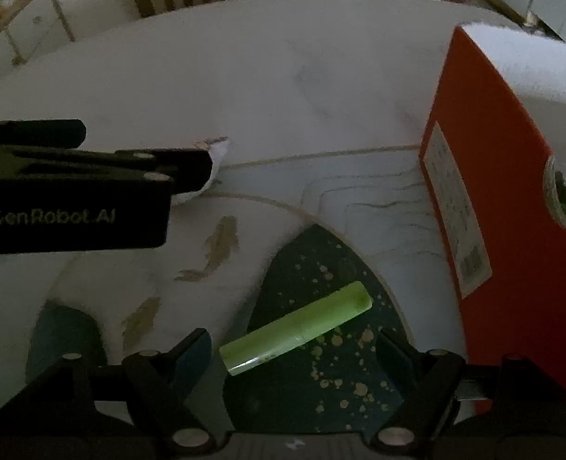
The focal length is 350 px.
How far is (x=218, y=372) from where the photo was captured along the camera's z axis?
0.580 feet

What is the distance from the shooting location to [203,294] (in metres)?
0.21

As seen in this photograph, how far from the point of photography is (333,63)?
0.32 m

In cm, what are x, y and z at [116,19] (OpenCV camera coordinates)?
(-46.6, -59.0, 76.0)

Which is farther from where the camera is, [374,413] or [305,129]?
[305,129]

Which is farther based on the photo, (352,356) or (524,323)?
(352,356)

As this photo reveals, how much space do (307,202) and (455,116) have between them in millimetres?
107

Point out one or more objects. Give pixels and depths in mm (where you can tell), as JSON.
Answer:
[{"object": "light green tube", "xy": [298, 328], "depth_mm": 169}, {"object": "charm", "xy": [216, 159]}]

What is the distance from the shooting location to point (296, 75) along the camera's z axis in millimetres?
316

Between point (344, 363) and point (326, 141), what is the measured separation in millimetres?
160

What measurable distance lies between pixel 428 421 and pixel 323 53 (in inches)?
13.86

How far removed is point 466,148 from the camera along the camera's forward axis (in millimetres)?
158

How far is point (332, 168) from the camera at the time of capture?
0.24 m

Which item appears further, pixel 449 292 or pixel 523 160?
pixel 449 292

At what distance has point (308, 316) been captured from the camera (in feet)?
0.56

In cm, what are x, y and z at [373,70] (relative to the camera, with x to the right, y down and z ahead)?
(8.3, -15.1, 29.5)

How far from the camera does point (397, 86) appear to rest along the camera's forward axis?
275mm

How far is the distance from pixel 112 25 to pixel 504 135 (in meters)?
1.01
